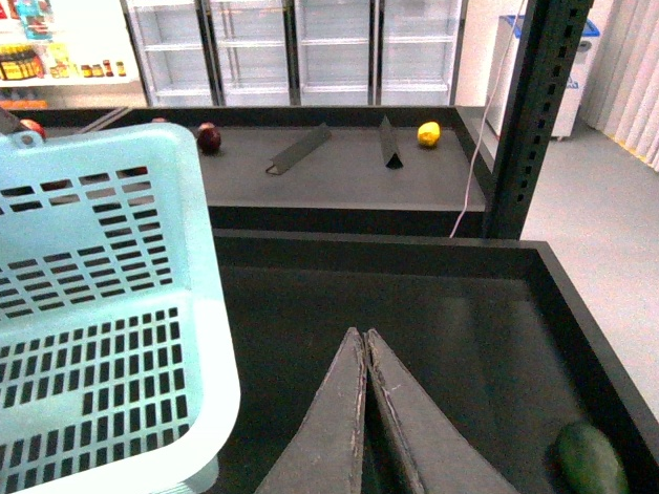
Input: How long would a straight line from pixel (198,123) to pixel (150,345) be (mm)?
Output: 1231 millimeters.
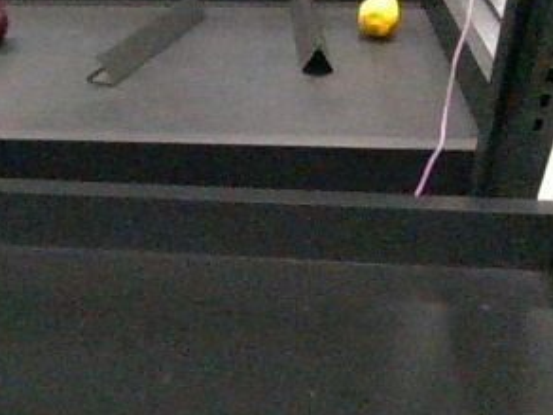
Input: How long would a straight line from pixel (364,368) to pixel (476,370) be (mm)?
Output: 96 millimeters.
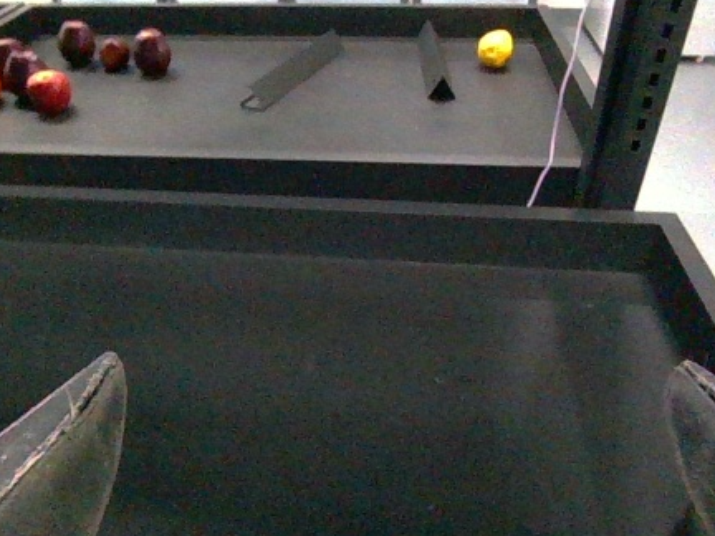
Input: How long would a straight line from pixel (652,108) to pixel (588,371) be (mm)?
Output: 285 millimeters.
